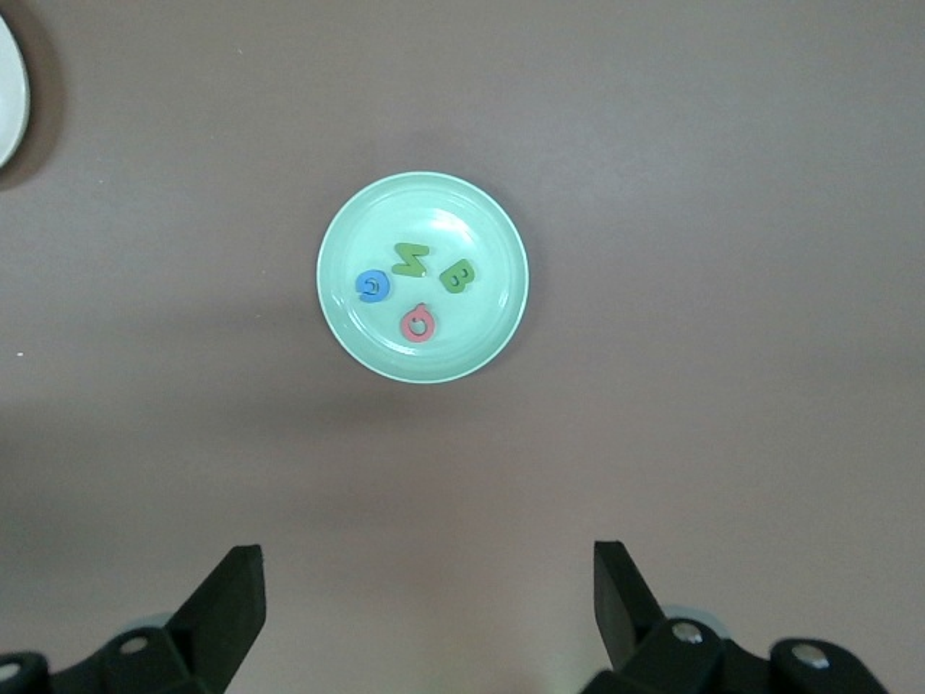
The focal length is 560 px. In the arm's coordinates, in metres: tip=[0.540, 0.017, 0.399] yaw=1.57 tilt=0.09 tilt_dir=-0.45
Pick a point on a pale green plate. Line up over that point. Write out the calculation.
Pale green plate: pixel (477, 340)
Spot straight below the gripper: (467, 329)
Error right in the picture ≈ 0.010 m
Error up in the picture ≈ -0.010 m
Picture right, in the arm's axes = (cos(yaw), sin(yaw)) = (cos(1.57), sin(1.57)) = (0.001, 1.000)
Picture up, in the arm's axes = (-sin(yaw), cos(yaw)) = (-1.000, 0.001)
Move = error right × picture right + error up × picture up = 0.010 × (0.001, 1.000) + (-0.010) × (-1.000, 0.001) = (0.010, 0.010) m
Goal = tip + move = (0.540, 0.017) + (0.010, 0.010) = (0.550, 0.027) m
Length of the move = √(0.010² + 0.010²) = 0.014 m
Lined up already (within 0.02 m)? 0.014 < 0.02, so yes
